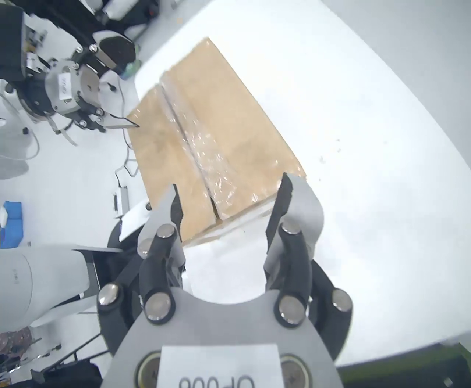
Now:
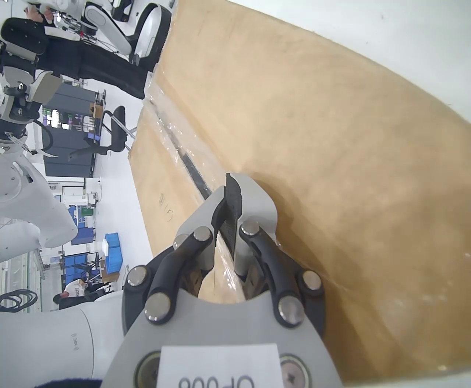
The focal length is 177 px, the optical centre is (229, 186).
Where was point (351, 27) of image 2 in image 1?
[283, 91]
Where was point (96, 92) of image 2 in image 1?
[33, 32]
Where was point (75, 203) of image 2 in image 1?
out of view
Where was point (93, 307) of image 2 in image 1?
[31, 251]
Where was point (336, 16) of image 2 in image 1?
[278, 82]
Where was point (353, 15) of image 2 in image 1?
[286, 85]
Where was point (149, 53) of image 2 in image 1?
[119, 17]
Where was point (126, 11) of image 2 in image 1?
out of view
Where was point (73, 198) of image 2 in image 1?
out of view
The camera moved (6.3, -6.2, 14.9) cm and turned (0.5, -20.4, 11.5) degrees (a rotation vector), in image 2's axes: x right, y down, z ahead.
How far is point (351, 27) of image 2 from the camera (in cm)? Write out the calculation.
Same point in image 1: (283, 91)
Lens distortion: too large to triangulate
Depth by eye ≈ 18.5 cm
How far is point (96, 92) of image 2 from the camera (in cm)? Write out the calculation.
Same point in image 1: (33, 32)
Lens distortion: too large to triangulate
Depth by eye ≈ 470.5 cm
